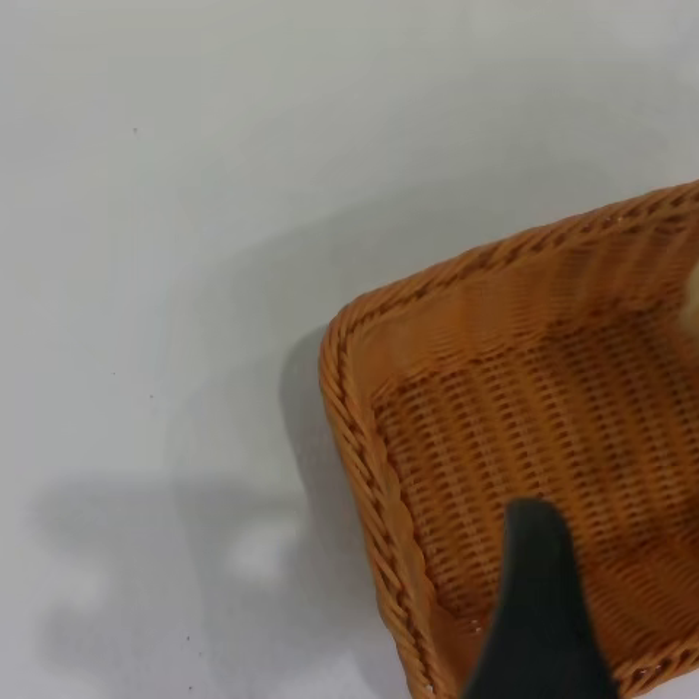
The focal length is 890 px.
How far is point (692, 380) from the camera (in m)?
0.505
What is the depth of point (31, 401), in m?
0.445
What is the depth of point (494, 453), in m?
0.474
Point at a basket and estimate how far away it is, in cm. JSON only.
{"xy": [504, 407], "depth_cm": 48.3}
